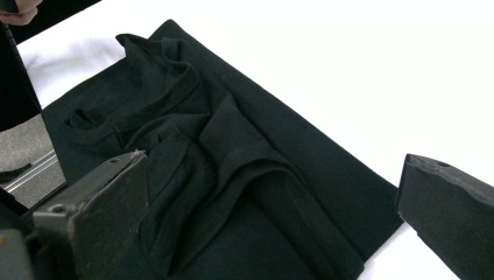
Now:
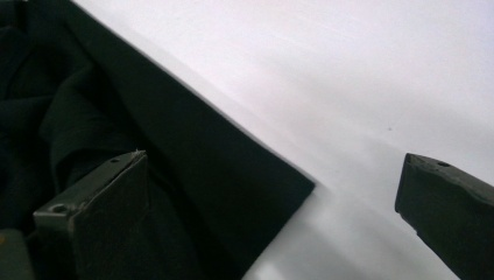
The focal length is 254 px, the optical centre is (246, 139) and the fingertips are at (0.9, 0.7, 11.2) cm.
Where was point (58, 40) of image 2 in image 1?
[203, 71]
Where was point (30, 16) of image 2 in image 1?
[185, 52]
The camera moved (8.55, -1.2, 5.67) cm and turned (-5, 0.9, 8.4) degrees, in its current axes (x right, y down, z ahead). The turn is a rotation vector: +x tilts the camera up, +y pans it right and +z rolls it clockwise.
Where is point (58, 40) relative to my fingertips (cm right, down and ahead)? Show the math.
Match in image 1: (203, 71)
Lens distortion: small
Corrected for the turn = (203, 71) rotated by (5, -0.9, -8.4) degrees = (186, 54)
Parallax in x = 186 - 58 = 128 px
Pixels from centre = 186 - 246 = -60 px
Depth = (focal length × move right - pixels from centre × move ahead) / parallax = (254 × 8.55 - (-60) × 5.67) / 128 = (2171.7 - (-340.2)) / 128 = 2511.9 / 128 = 19.6 cm
Right of the camera ≈ -14.7 cm
Down from the camera ≈ -7.8 cm
From the fingertips = (right, down, depth) - fingertips = (-14.7, -7.8, 19.6) - (0.9, 0.7, 11.2) = (-15.6, -8.5, 8.4) cm
Would closing now pinch that exact spot? no
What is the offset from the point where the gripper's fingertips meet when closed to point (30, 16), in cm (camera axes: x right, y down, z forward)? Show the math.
Match in image 1: (185, 52)
Lens distortion: small
Corrected for the turn = (185, 52) rotated by (5, -0.9, -8.4) degrees = (164, 37)
Parallax in x = 164 - 30 = 134 px
Pixels from centre = 164 - 246 = -82 px
Depth = (focal length × move right - pixels from centre × move ahead) / parallax = (254 × 8.55 - (-82) × 5.67) / 134 = (2171.7 - (-464.94)) / 134 = 2636.64 / 134 = 19.7 cm
Right of the camera ≈ -16.9 cm
Down from the camera ≈ -9.6 cm
From the fingertips = (right, down, depth) - fingertips = (-16.9, -9.6, 19.7) - (0.9, 0.7, 11.2) = (-17.8, -10.3, 8.5) cm
Would closing now pinch that exact spot? no
